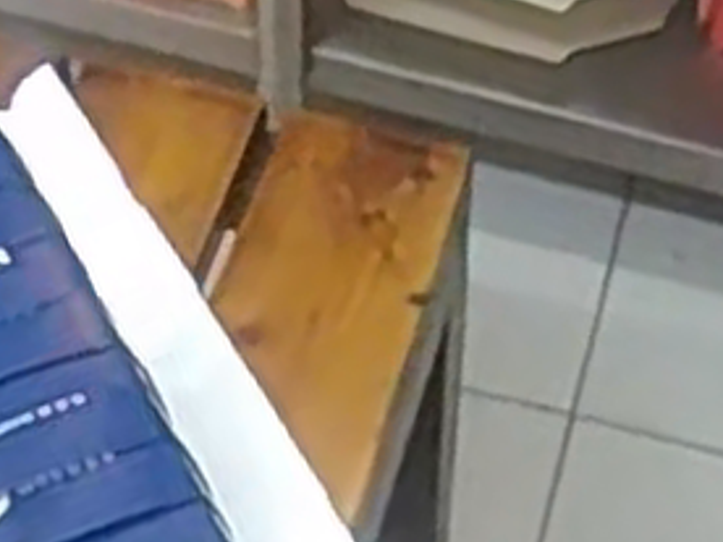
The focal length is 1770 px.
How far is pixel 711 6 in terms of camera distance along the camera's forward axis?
4.214 ft

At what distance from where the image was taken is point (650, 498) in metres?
1.303

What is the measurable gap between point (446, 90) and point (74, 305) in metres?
0.740

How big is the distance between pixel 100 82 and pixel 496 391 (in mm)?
558

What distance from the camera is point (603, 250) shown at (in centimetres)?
141.4

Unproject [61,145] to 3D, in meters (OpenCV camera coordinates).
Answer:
(-0.136, -0.057, 0.812)

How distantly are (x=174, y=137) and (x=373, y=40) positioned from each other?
1.699 feet

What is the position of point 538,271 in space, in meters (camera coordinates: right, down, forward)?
(0.138, 0.000, 1.386)

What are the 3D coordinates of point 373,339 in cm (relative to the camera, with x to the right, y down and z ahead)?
(0.5, 2.9, 77.4)

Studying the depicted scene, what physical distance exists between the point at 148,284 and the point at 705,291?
0.765 m

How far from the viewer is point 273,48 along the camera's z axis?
1.291 meters

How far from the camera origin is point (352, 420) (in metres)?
0.753

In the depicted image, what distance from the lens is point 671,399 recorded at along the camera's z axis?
4.437 ft

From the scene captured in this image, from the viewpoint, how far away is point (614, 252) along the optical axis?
1.418 meters

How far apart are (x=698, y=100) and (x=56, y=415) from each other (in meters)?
0.801

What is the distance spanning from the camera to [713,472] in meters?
1.316

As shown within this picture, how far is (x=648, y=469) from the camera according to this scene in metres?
1.317

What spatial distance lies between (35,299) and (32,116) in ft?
0.703
